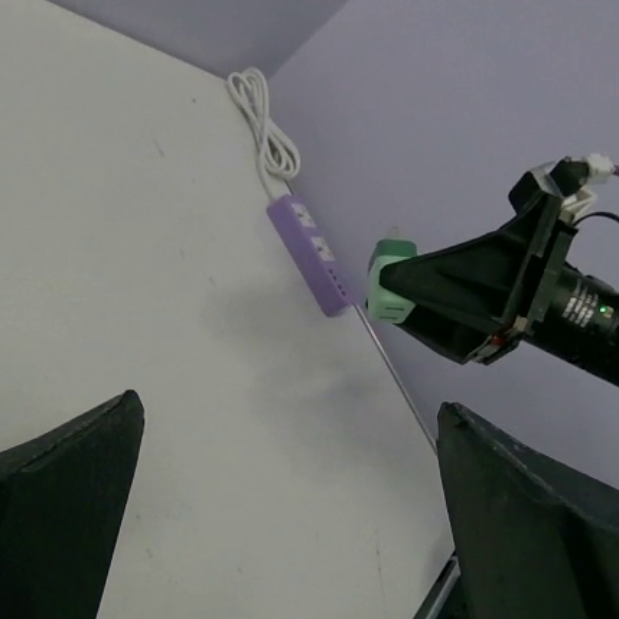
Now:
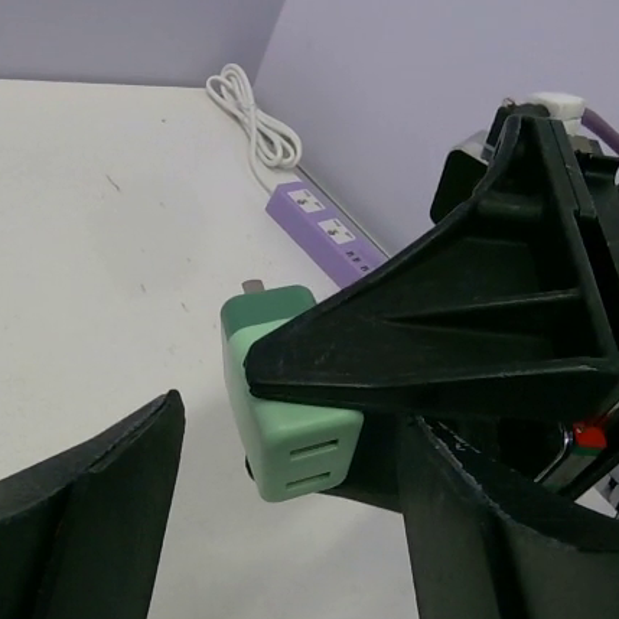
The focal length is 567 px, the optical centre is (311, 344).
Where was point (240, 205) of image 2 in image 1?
[248, 201]
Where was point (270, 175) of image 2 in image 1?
[271, 181]
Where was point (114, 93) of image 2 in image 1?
[156, 59]
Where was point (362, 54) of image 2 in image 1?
[369, 107]
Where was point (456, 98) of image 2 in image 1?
[435, 174]
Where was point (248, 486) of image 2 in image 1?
[253, 443]
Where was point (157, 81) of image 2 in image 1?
[189, 59]
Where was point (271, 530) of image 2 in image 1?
[268, 480]
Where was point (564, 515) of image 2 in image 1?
on the gripper
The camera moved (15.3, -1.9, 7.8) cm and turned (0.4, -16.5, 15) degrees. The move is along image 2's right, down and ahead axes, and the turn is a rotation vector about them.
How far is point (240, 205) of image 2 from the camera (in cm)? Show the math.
In image 1: (248, 201)
Lens distortion: small
Corrected for the turn = (248, 201) rotated by (-0.4, 16.5, -15) degrees = (376, 205)
Parallax in x = 376 - 240 = 136 px
Pixels from centre = 376 - 311 = 65 px
Depth = (focal length · move right - pixels from centre · move ahead) / parallax = (567 · 15.3 - 65 · 7.8) / 136 = (8675.1 - 507) / 136 = 8168.1 / 136 = 60.1 cm
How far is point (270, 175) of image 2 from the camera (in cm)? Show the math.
In image 1: (271, 181)
Lens distortion: small
Corrected for the turn = (271, 181) rotated by (-0.4, 16.5, -15) degrees = (393, 178)
Parallax in x = 393 - 270 = 123 px
Pixels from centre = 393 - 311 = 82 px
Depth = (focal length · move right - pixels from centre · move ahead) / parallax = (567 · 15.3 - 82 · 7.8) / 123 = (8675.1 - 639.6) / 123 = 8035.5 / 123 = 65.3 cm
